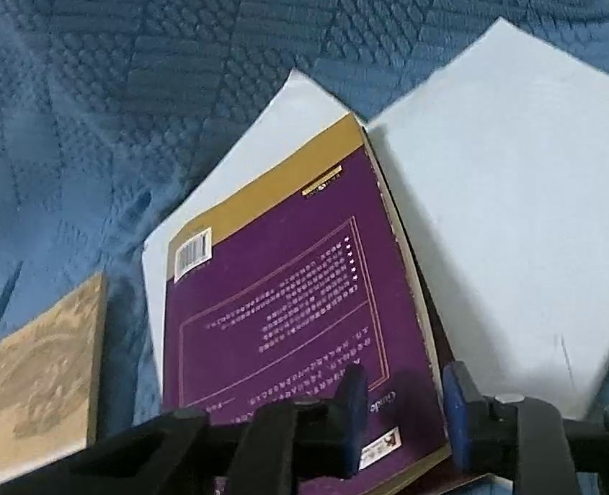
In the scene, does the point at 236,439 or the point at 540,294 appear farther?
the point at 540,294

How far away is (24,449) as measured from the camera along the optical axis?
0.31 m

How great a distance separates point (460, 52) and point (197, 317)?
0.23 m

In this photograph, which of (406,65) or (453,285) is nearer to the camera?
(453,285)

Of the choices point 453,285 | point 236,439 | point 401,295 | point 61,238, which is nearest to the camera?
point 236,439

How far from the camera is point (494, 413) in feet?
0.32

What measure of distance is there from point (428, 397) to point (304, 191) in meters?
0.14

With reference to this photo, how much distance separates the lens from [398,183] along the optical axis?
0.913 feet

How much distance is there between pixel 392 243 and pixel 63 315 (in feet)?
0.88

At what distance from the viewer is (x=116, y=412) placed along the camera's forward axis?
30.4 centimetres

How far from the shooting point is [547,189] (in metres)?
0.22

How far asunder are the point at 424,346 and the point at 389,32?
0.23m

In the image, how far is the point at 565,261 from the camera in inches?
7.82

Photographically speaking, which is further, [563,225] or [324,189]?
[324,189]

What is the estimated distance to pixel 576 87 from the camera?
0.24 metres

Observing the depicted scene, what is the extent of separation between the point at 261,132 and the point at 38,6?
184 mm

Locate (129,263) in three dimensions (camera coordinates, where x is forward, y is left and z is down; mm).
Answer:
(397, 134, 11)

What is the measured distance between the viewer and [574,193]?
0.21 metres

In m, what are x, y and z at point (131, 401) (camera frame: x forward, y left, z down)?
(0.314, 0.110, 0.093)

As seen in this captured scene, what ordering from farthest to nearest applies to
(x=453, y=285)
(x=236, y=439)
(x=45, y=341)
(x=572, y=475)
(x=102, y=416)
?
(x=45, y=341) → (x=102, y=416) → (x=453, y=285) → (x=236, y=439) → (x=572, y=475)

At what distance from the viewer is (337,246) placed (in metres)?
0.23

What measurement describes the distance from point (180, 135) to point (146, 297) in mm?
117

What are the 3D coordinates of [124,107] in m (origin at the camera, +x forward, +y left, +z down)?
(0.364, 0.131, -0.098)
